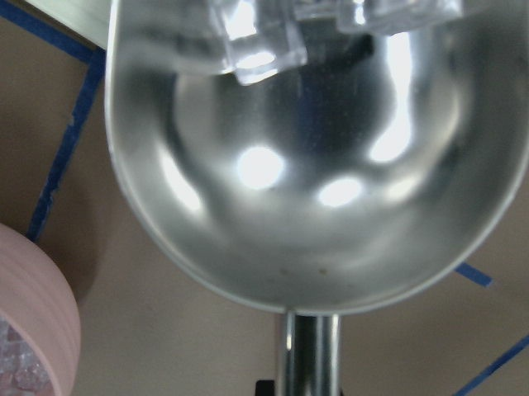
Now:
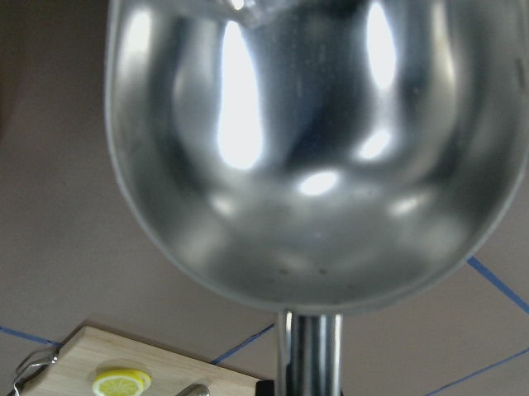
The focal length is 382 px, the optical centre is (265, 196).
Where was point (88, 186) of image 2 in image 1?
[172, 310]
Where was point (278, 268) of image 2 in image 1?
moved
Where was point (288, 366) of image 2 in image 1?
on the gripper
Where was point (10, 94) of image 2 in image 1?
[104, 235]
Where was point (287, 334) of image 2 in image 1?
moved
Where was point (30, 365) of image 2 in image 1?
out of view
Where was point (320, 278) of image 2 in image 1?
moved
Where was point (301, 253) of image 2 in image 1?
moved
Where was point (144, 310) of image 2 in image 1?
out of view
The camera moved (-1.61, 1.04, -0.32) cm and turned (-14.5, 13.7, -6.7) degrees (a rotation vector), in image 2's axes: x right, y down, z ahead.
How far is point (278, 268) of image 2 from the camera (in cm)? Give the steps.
Match in image 1: it moved, so can't triangulate
Estimated depth ≈ 11.3 cm
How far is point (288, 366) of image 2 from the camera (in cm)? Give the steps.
Match in image 1: it moves with the camera, so can't triangulate
Estimated depth ≈ 10.6 cm
